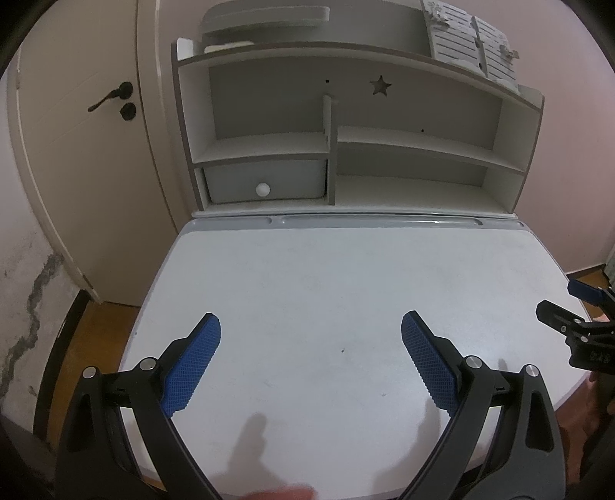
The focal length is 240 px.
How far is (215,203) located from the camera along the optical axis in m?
0.45

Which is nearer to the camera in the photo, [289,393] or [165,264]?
[289,393]

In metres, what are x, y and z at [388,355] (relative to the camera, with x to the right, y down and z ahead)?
(0.085, 0.112, 0.224)

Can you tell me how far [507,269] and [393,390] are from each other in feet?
1.02

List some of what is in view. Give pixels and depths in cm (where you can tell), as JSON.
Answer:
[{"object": "door", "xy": [96, 154]}, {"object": "worktop", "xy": [346, 277], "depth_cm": 31.0}]

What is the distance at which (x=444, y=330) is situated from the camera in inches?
9.38

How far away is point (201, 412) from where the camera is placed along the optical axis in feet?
0.57

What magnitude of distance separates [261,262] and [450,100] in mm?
567

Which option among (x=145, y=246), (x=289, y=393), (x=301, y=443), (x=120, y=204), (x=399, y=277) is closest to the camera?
(x=301, y=443)

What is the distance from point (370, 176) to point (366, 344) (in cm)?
42.9

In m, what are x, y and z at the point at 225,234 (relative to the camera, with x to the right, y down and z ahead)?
(-0.140, -0.025, 0.380)

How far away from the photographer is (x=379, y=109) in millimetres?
445

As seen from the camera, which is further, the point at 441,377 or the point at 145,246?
the point at 145,246

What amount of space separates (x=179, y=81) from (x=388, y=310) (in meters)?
0.47

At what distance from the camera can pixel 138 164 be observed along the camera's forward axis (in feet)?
1.70

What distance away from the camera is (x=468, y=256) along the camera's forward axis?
335 mm

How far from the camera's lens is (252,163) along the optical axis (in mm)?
396

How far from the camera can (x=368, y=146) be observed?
366 millimetres
